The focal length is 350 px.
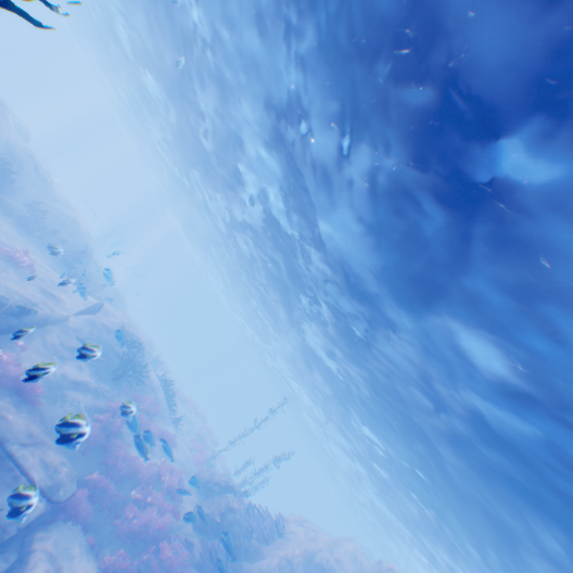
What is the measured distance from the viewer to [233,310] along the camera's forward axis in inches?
2163

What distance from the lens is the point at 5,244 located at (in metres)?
16.4

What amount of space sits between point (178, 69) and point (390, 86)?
54.9ft

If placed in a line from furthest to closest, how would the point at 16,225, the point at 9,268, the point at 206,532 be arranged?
1. the point at 16,225
2. the point at 206,532
3. the point at 9,268

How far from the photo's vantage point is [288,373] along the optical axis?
41.0 meters

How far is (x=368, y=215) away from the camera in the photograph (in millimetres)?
11388

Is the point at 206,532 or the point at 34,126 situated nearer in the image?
the point at 206,532

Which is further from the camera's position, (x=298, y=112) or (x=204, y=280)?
(x=204, y=280)

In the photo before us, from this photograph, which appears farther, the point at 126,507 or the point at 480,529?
the point at 480,529

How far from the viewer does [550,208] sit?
6481 mm

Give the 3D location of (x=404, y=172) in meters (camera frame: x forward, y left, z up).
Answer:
(9.05, -3.08, 3.02)

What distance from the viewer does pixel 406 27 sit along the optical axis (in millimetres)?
6906

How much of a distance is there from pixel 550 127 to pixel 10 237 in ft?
71.8

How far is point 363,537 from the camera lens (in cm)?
5974

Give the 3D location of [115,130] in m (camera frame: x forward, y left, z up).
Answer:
(73.79, 37.50, 34.27)

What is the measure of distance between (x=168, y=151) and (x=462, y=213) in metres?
33.3

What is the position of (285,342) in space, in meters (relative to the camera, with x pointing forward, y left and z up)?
(32.97, 0.08, -5.17)

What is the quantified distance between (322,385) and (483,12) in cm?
2670

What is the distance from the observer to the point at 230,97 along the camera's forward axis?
51.2ft

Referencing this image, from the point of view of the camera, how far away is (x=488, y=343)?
385 inches

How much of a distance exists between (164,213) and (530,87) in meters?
74.5

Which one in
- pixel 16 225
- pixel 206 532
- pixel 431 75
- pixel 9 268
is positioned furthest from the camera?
pixel 16 225

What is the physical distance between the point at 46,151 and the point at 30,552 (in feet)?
205
